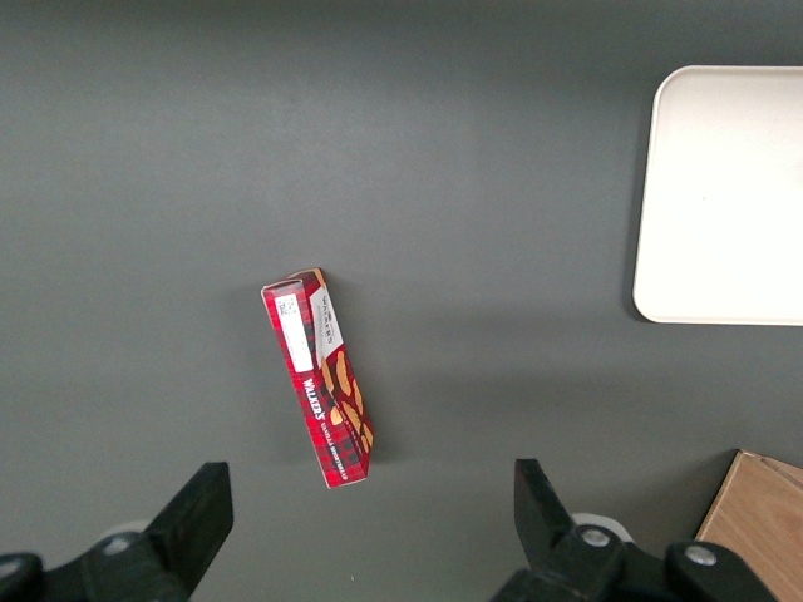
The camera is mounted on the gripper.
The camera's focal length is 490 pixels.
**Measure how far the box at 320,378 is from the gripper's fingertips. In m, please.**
0.321m.

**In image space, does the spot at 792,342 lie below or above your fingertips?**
Above.

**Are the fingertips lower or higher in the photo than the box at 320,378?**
Lower.

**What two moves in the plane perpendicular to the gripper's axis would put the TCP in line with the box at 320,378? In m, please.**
Left by 0.069m and down by 0.068m.

